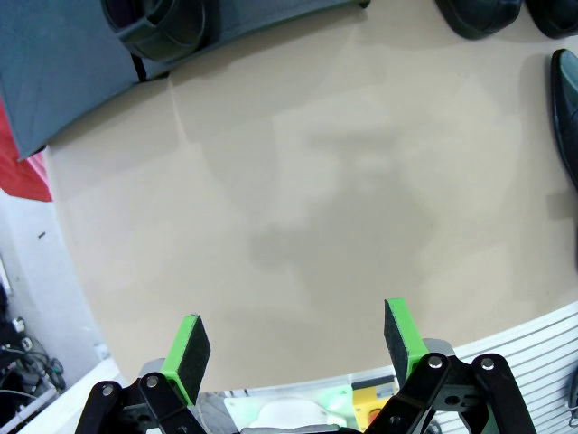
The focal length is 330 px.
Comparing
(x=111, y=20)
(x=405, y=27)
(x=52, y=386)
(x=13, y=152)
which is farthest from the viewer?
(x=52, y=386)

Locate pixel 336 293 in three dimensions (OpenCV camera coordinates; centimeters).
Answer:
(4.9, 7.5, 34.0)

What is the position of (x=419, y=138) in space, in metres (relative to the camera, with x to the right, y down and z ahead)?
(0.127, -0.082, 0.297)

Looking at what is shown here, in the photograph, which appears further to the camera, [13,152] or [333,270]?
[13,152]

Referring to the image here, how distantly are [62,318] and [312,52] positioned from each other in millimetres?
2109

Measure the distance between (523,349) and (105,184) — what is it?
2.320 ft

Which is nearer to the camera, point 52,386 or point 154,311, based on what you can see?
point 154,311

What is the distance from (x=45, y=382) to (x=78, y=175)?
2499 mm

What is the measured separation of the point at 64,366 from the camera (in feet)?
5.721

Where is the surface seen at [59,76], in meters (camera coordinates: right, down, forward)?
(-0.251, -0.159, 0.267)

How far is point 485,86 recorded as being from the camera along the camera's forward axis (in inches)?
10.76

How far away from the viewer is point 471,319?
1.050 ft

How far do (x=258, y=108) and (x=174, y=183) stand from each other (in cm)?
12.4

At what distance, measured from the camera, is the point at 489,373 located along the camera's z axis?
0.081 metres

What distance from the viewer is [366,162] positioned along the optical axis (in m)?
0.310

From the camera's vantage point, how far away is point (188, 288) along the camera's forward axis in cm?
36.9

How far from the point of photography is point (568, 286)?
29.1 centimetres

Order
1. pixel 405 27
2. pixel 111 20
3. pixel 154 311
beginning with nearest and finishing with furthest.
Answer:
pixel 111 20
pixel 405 27
pixel 154 311

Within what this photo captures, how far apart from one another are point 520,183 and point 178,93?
1.258ft

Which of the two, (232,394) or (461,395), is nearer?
(461,395)

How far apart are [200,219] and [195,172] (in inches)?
2.03

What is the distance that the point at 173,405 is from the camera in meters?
0.081

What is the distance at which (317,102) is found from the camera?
0.307m
